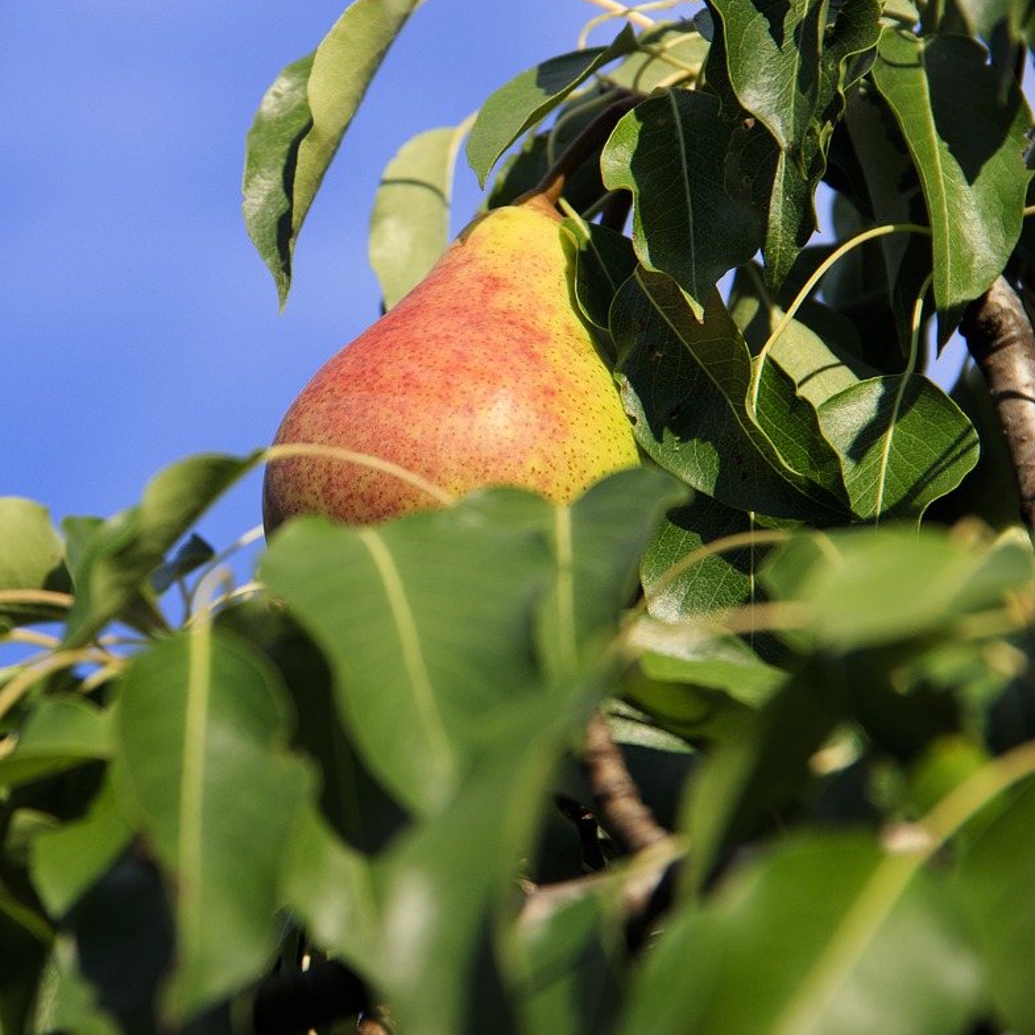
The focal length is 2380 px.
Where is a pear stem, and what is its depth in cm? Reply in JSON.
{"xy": [583, 149], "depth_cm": 52.0}
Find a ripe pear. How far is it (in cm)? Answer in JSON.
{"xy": [462, 386], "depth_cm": 43.9}
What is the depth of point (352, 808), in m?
0.306
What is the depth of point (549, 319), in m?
0.467
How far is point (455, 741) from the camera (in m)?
0.286
